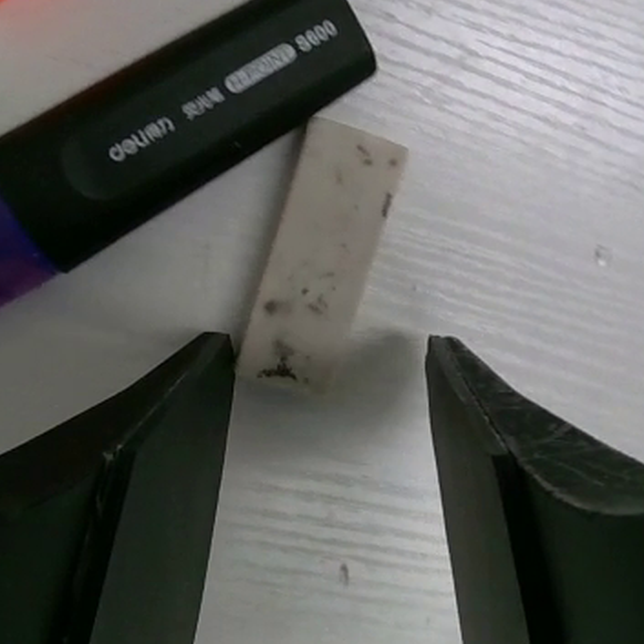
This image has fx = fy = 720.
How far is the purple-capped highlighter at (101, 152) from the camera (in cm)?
13.2
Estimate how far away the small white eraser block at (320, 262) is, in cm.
15.3
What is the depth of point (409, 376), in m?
0.16
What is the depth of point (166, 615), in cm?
10.0
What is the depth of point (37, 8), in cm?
13.7
